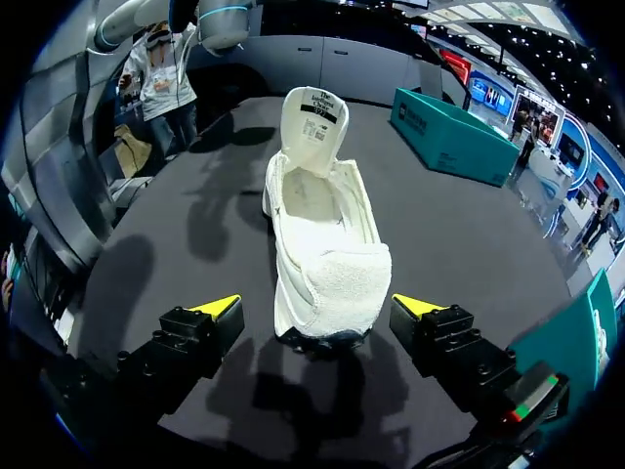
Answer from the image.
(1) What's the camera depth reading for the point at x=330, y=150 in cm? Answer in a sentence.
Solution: That's 19.0 cm.
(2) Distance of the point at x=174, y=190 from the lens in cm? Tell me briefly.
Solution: 31.1 cm from the camera.
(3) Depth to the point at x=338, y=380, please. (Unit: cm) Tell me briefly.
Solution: Roughly 14.6 cm.
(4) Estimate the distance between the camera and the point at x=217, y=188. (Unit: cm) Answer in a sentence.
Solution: It's 31.9 cm away.
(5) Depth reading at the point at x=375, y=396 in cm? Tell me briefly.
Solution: Roughly 13.4 cm.
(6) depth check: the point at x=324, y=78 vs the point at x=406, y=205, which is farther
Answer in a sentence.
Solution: The point at x=324, y=78 is farther.
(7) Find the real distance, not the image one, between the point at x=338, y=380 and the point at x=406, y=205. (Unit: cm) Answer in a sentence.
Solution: They're about 27.7 cm apart.
